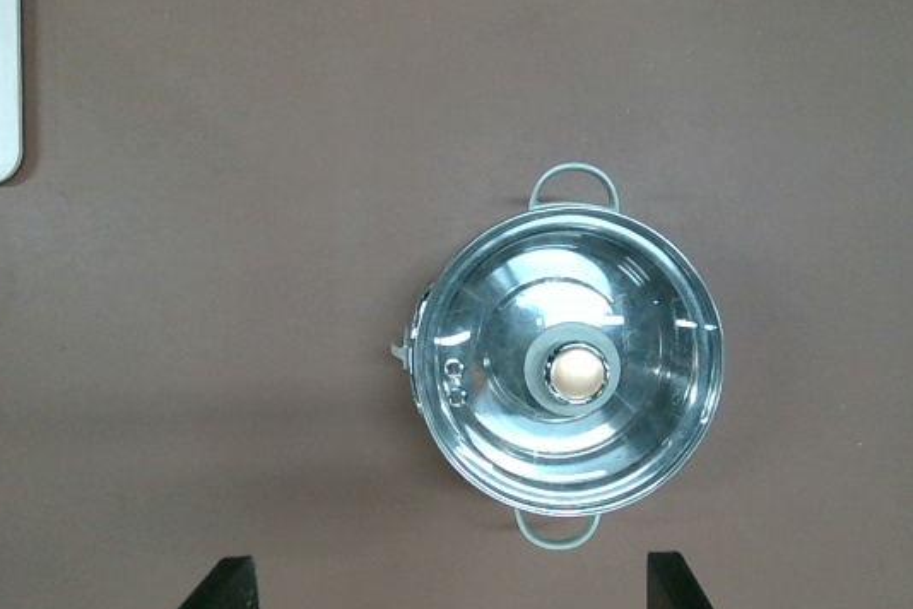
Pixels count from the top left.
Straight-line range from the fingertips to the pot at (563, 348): three hundred twenty-two millimetres.
